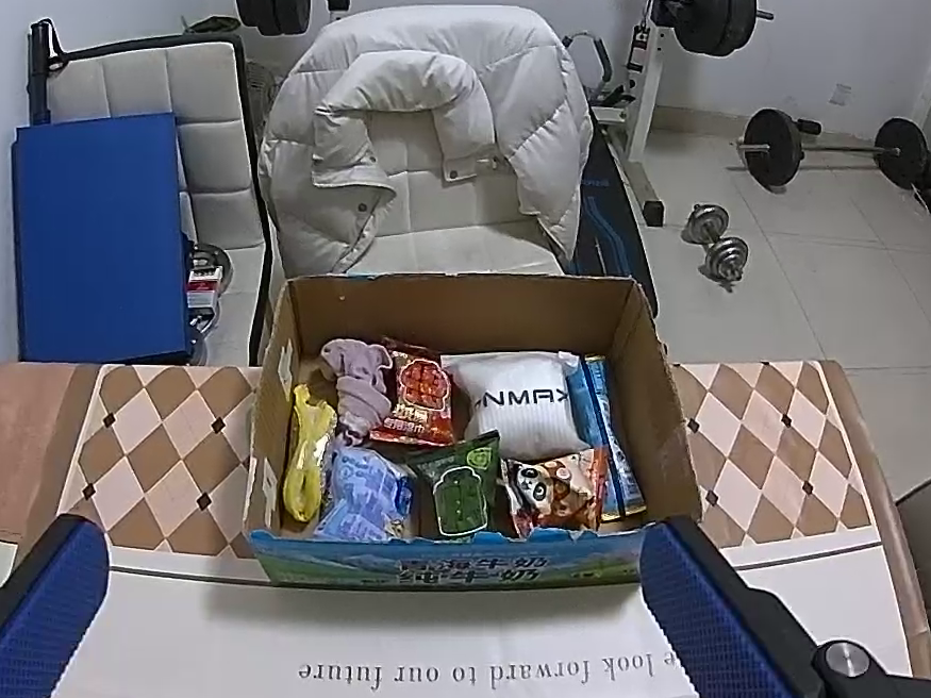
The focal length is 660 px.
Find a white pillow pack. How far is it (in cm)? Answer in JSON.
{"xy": [516, 420], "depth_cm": 53.8}
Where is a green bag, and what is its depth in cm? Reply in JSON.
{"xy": [460, 489], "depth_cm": 50.0}
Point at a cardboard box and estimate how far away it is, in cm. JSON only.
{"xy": [670, 415], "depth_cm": 48.9}
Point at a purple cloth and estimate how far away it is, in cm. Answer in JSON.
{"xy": [356, 378], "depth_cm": 58.0}
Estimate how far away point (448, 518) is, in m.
0.488
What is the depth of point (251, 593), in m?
0.502
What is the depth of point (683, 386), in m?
0.621
